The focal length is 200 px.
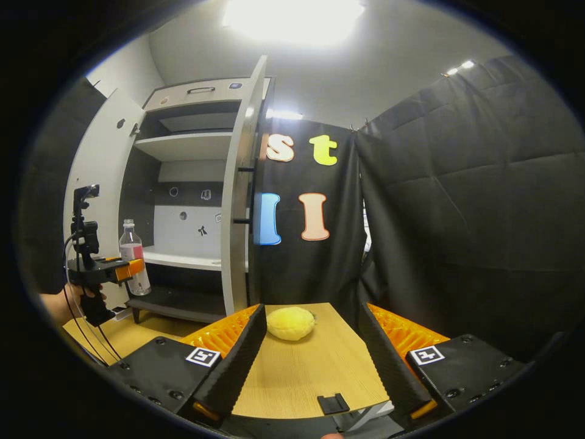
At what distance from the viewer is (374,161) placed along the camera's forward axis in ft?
3.398

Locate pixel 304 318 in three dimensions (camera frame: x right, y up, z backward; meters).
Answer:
(0.037, -0.402, -0.615)

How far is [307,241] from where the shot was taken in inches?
42.84

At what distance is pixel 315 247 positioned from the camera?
3.595 feet

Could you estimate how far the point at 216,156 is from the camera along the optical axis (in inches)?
27.85

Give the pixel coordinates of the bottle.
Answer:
(133, 253)

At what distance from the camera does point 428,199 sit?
0.656 meters

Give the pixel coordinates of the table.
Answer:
(304, 378)

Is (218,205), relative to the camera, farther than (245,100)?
Yes

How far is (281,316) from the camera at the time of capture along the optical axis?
2.009 ft

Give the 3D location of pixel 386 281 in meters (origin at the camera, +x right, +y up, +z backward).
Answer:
(0.474, -0.365, -0.867)

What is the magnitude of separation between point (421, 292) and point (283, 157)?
1088 millimetres

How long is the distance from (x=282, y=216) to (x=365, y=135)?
834mm

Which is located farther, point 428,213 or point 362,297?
point 362,297

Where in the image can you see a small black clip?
(334, 403)

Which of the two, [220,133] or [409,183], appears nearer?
[220,133]

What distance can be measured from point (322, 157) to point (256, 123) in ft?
2.485

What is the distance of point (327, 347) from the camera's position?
56.1 centimetres

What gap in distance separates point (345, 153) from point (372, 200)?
445 mm

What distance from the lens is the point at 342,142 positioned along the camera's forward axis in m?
1.250
